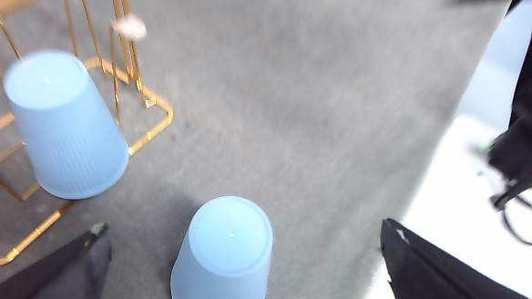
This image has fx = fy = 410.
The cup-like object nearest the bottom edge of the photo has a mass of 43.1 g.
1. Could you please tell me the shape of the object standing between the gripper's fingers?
A tapered cup shape
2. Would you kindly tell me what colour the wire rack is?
The wire rack is gold.
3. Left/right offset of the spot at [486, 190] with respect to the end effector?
272 millimeters right
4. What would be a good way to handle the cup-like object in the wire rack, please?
Grip it gently by its sides and lift it clear of the wires so that neither it nor the rack gets knocked over.
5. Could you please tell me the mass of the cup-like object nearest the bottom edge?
43.1 g
